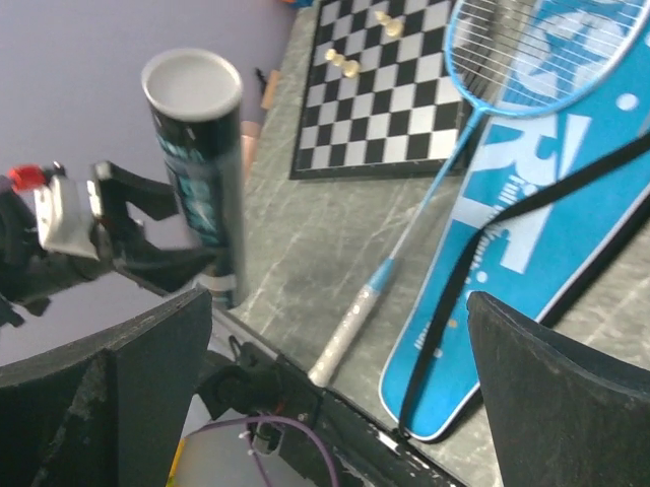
> Compared with point (254, 248), is point (12, 21) closer to the camera?
Yes.
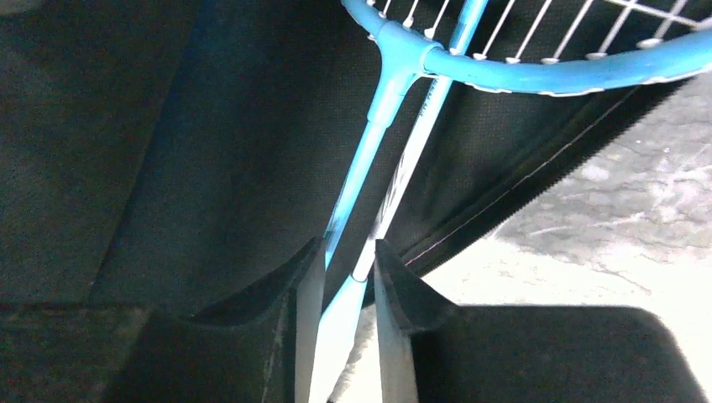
> Compared with point (413, 228), is point (368, 347) closer to the camera?
No.
